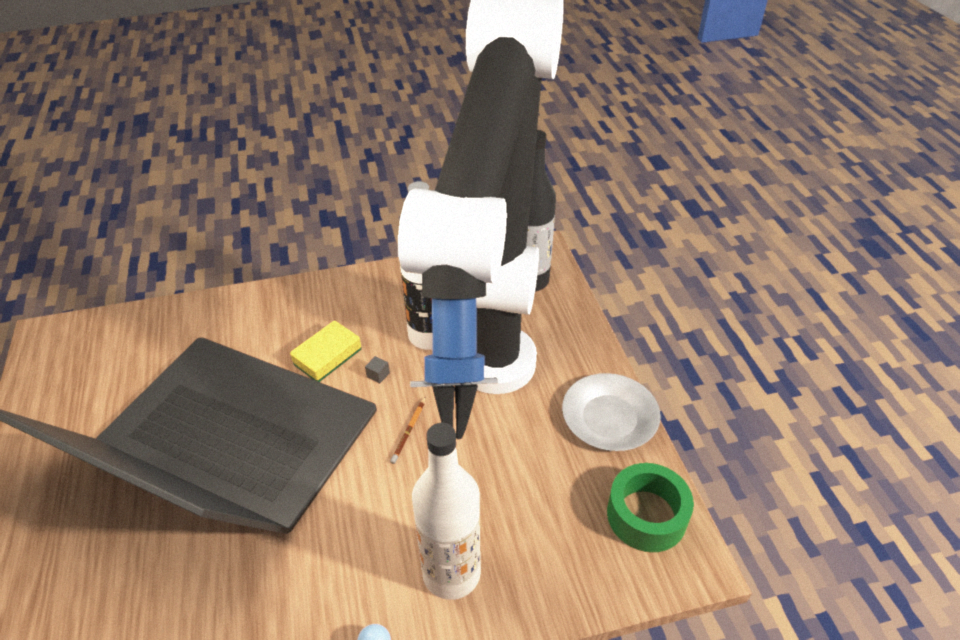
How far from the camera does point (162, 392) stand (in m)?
1.157

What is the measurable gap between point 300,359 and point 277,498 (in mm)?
243

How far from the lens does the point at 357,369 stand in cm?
120.3

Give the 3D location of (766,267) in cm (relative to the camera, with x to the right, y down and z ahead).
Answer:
(89.3, -16.4, 228.3)

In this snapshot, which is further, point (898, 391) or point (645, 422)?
point (898, 391)

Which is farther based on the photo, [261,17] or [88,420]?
[261,17]

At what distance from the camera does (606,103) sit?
3.006 meters

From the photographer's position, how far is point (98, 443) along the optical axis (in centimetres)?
103.0

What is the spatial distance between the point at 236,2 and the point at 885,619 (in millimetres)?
3787

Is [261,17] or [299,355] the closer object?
[299,355]

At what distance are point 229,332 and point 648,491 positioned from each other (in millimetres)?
742

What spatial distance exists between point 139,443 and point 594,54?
281.7 centimetres

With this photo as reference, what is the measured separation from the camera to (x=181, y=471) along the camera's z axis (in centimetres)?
105.3

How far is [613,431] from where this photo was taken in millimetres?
1107

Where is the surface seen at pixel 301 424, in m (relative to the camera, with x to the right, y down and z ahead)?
(-0.271, 0.158, 1.111)

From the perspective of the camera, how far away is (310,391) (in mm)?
1156

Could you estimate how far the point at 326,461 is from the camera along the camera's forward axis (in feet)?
3.490
